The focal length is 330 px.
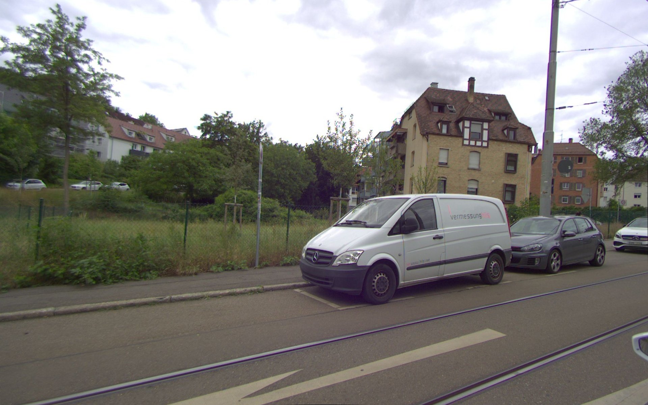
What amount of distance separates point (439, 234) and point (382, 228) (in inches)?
48.9

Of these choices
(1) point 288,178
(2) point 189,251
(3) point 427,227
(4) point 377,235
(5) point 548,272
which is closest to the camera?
(4) point 377,235

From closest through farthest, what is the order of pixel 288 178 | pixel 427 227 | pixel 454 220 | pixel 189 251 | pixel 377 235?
1. pixel 377 235
2. pixel 427 227
3. pixel 454 220
4. pixel 189 251
5. pixel 288 178

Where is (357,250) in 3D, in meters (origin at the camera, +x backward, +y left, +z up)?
(-5.29, -0.49, -0.70)

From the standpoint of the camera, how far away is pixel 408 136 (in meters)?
39.5

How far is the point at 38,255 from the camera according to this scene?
634 cm

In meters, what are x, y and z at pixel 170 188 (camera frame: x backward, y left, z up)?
(-44.59, 20.88, 2.13)

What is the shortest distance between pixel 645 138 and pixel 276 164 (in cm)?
4556

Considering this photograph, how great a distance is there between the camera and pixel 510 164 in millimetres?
35839

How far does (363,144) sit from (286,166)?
38.0 metres

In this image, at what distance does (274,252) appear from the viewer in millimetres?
8699

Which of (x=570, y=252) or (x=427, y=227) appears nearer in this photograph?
(x=427, y=227)

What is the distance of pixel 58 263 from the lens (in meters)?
6.42

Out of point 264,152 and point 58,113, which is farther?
point 264,152

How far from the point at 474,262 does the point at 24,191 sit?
120 feet

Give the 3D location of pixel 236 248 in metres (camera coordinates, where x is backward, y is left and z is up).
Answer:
(-8.29, 2.25, -1.04)

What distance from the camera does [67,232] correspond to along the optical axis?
671 centimetres

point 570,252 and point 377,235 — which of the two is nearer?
point 377,235

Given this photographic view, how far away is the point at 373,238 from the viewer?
5481mm

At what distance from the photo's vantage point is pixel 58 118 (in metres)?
28.0

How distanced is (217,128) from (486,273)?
4636cm

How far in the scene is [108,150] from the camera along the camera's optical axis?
6957 cm

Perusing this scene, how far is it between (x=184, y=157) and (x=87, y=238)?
1693 inches
